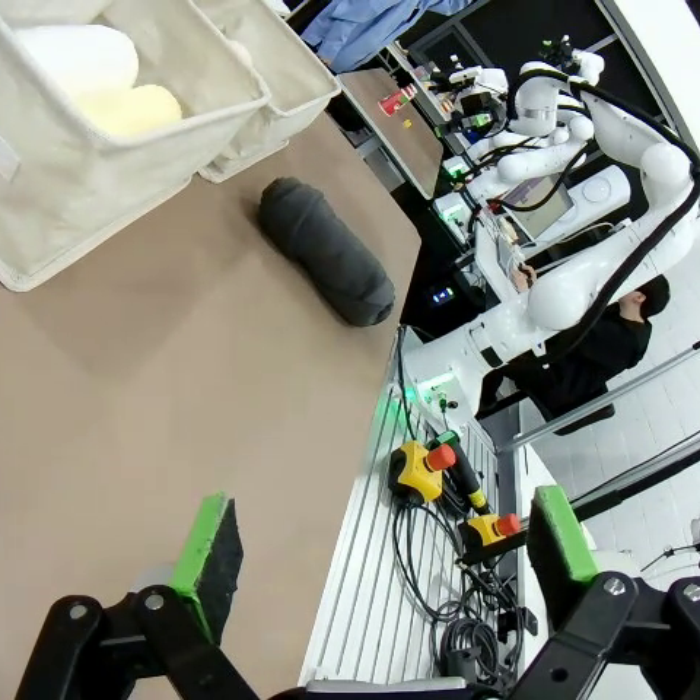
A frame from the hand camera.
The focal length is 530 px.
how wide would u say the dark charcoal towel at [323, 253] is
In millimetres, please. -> 75
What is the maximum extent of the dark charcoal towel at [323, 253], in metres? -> 0.217
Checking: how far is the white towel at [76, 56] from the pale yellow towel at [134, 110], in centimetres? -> 7.8
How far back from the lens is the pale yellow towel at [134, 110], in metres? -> 0.378
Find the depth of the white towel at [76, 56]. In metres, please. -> 0.345
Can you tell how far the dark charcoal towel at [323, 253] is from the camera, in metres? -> 0.602
